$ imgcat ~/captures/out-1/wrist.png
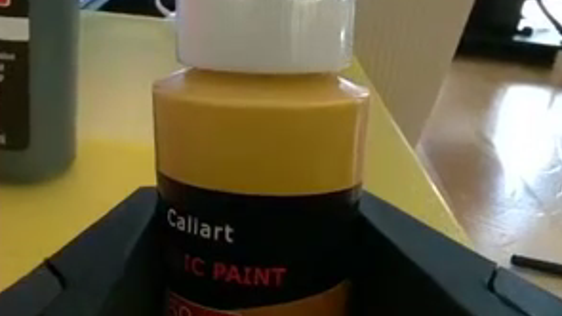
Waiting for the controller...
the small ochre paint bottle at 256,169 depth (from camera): 8 centimeters
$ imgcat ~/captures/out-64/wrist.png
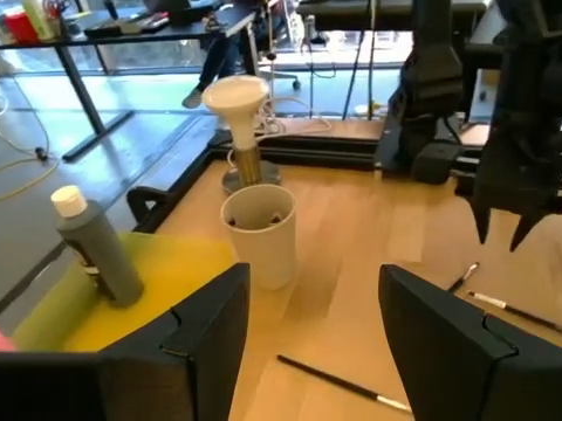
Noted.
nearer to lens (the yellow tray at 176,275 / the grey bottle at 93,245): The grey bottle
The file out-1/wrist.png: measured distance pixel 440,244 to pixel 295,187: 2 centimeters
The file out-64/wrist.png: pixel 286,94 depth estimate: 295 centimeters
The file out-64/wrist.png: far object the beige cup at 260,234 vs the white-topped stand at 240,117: The white-topped stand
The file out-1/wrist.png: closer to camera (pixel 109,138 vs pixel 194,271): Pixel 194,271
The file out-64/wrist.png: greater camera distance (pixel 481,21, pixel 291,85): Pixel 291,85
